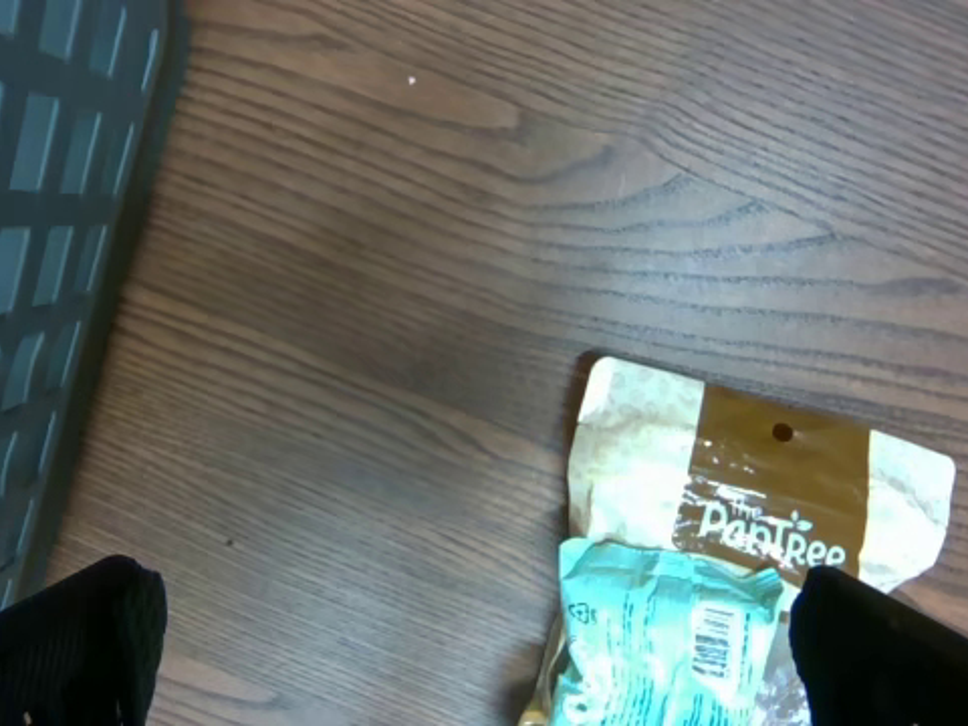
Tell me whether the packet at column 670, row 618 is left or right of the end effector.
right

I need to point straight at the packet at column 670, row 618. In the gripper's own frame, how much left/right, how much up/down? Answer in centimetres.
7.3 cm to the right / 11.4 cm down

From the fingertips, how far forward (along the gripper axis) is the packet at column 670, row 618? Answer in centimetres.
around 10.1 cm

